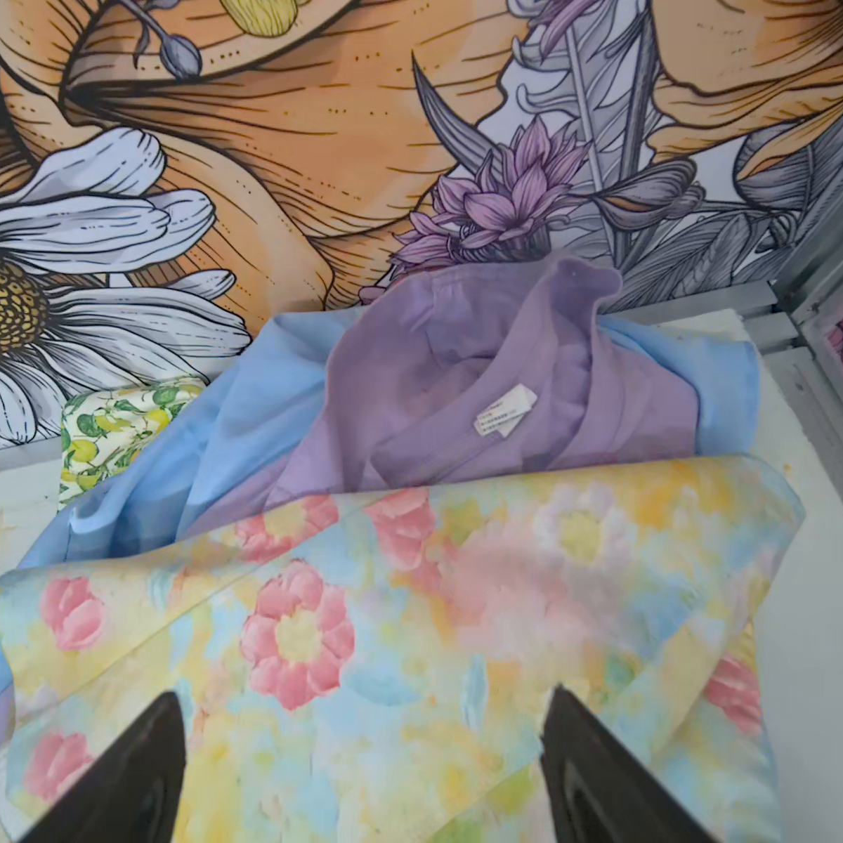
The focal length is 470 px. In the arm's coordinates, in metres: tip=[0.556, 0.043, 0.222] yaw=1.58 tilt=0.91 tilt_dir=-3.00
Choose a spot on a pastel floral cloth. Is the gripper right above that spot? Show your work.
Pastel floral cloth: pixel (359, 620)
Spot straight below the gripper: (404, 697)
Gap right in the image: about -0.016 m
Gap up in the image: about 0.026 m
Image right, in the arm's axes = (cos(yaw), sin(yaw)) = (cos(1.58), sin(1.58)) = (-0.009, 1.000)
Image up, in the arm's axes = (-sin(yaw), cos(yaw)) = (-1.000, -0.009)
Move = gap right * image right + gap up * image up = -0.016 * (-0.009, 1.000) + 0.026 * (-1.000, -0.009) = (-0.026, -0.016) m
Target = tip + move = (0.556, 0.043) + (-0.026, -0.016) = (0.530, 0.027) m
Length of the move = sqrt((-0.026)^2 + (-0.016)^2) = 0.031 m
Lined up (within 0.02 m)? 0.031 >= 0.02, so no
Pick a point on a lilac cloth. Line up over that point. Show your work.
Lilac cloth: pixel (468, 350)
Spot straight below the gripper: (404, 697)
Gap right in the image: about 0.045 m
Gap up in the image: about 0.181 m
Image right, in the arm's axes = (cos(yaw), sin(yaw)) = (cos(1.58), sin(1.58)) = (-0.009, 1.000)
Image up, in the arm's axes = (-sin(yaw), cos(yaw)) = (-1.000, -0.009)
Move = gap right * image right + gap up * image up = 0.045 * (-0.009, 1.000) + 0.181 * (-1.000, -0.009) = (-0.181, 0.043) m
Target = tip + move = (0.556, 0.043) + (-0.181, 0.043) = (0.375, 0.086) m
Length of the move = sqrt((-0.181)^2 + 0.043^2) = 0.186 m
Lined up to begin with (within 0.02 m)? 0.186 >= 0.02, so no
